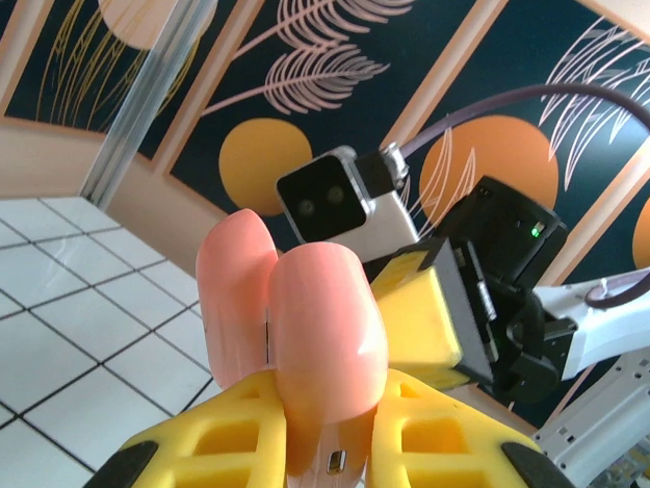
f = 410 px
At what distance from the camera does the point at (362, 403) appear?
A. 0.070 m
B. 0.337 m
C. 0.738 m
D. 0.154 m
A
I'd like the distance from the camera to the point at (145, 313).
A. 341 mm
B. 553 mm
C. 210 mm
B
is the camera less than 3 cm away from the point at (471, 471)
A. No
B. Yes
A
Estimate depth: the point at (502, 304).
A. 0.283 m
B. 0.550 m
A
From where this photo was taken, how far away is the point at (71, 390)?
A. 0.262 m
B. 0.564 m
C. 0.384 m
C
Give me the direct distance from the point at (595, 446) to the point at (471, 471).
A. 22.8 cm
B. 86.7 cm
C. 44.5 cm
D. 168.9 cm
C
